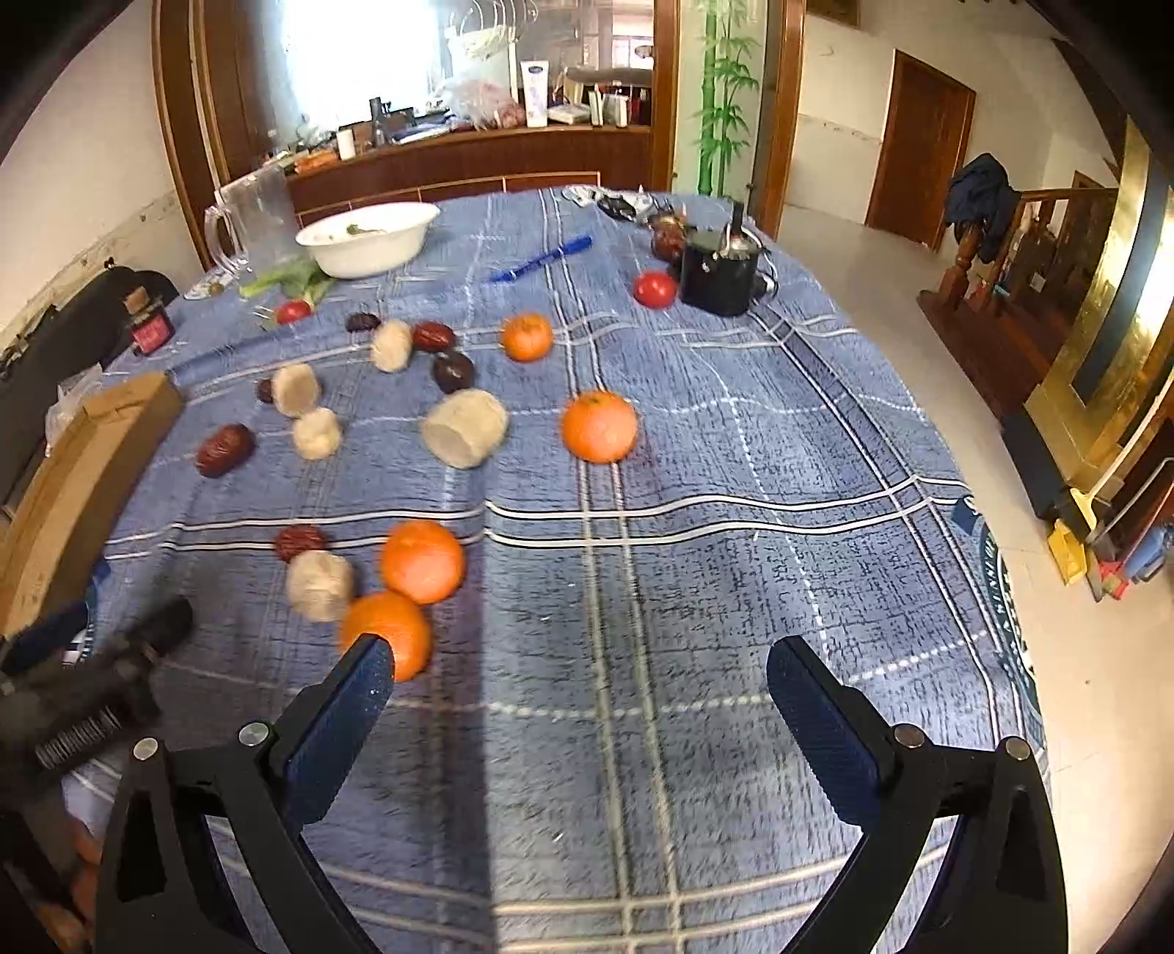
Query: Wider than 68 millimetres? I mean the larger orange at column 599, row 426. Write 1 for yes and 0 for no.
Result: 0
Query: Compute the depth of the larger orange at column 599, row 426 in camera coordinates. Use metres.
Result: Its depth is about 0.203 metres.
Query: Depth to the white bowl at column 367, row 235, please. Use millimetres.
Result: Maybe 325 millimetres.
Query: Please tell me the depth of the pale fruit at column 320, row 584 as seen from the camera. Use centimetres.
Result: Approximately 15.3 centimetres.
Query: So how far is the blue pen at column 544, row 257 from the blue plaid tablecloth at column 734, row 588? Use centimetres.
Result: Straight line: 33.8 centimetres.
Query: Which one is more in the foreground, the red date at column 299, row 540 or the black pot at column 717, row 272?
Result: the red date
